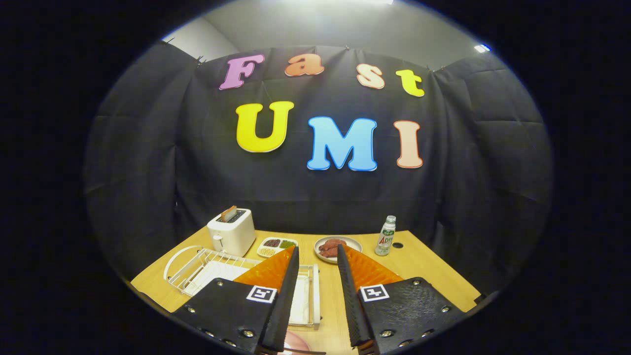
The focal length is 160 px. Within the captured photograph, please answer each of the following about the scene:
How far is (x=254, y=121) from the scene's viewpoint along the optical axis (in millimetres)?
716

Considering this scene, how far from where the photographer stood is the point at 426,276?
14.60 inches

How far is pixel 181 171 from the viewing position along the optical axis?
0.688 meters

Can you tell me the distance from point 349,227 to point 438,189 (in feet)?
2.028

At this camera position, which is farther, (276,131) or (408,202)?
(408,202)

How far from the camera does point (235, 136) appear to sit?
71.4 cm

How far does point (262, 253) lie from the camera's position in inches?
20.84

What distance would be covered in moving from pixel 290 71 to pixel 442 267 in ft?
4.273

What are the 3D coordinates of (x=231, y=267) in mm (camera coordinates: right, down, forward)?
(-295, 320, 412)

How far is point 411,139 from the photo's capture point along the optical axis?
763mm

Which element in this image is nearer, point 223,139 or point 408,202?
point 223,139

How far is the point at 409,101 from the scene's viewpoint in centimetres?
73.6

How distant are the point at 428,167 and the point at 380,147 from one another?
334 mm

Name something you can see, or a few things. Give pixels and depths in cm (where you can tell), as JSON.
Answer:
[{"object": "pink plate", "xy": [296, 342]}, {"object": "wooden table", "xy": [423, 266], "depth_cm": 43.9}, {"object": "toaster", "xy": [232, 232], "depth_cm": 45.2}, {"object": "divided snack tray", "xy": [276, 245], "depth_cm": 60.6}, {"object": "small bottle", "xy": [385, 235], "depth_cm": 53.3}, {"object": "white wire dish rack", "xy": [197, 264]}]

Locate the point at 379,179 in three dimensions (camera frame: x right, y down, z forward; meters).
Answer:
(0.303, -0.029, 0.791)

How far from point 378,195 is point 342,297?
602mm

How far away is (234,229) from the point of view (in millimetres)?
464
